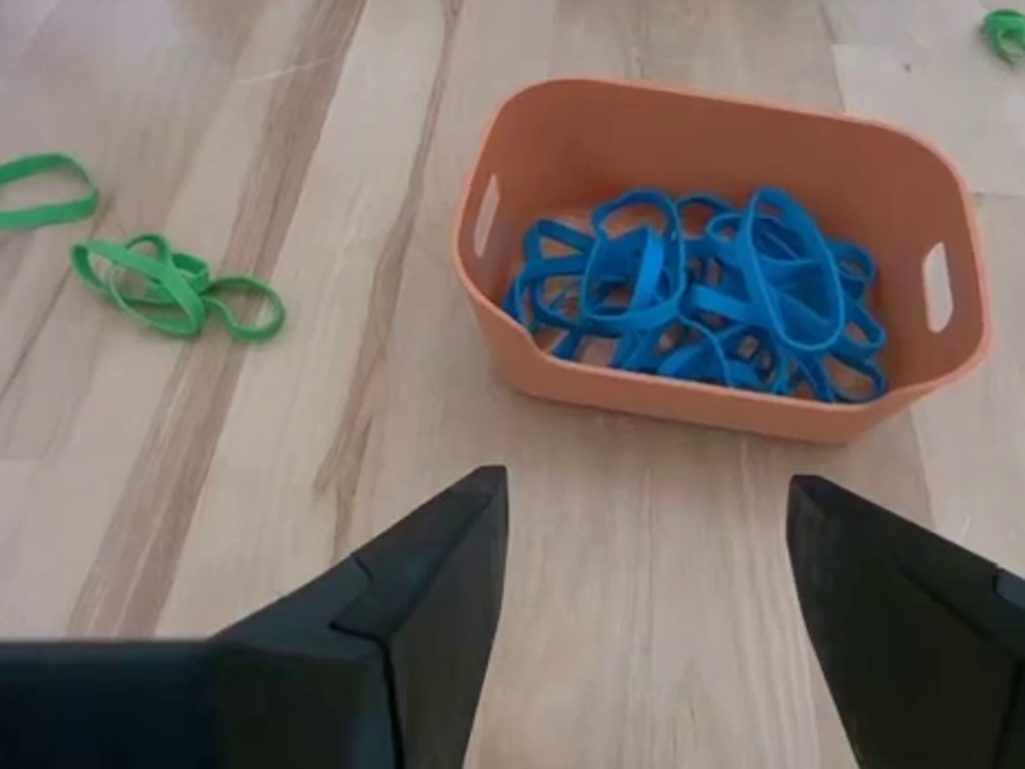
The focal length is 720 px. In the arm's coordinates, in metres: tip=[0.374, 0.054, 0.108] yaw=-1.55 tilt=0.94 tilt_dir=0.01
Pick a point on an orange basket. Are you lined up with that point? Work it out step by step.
Orange basket: pixel (588, 140)
Spot straight below the gripper: (616, 657)
Gap right in the picture: about -0.011 m
Gap up in the picture: about 0.166 m
Picture right, in the arm's axes = (cos(yaw), sin(yaw)) = (cos(-1.55), sin(-1.55)) = (0.021, -1.000)
Picture up, in the arm's axes = (-sin(yaw), cos(yaw)) = (1.000, 0.021)
Move = gap right * picture right + gap up * picture up = -0.011 * (0.021, -1.000) + 0.166 * (1.000, 0.021) = (0.166, 0.014) m
Goal = tip + move = (0.374, 0.054) + (0.166, 0.014) = (0.540, 0.068) m
Distance to move = sqrt(0.166^2 + 0.014^2) = 0.167 m
Lined up (within 0.02 m)? 0.167 >= 0.02, so no
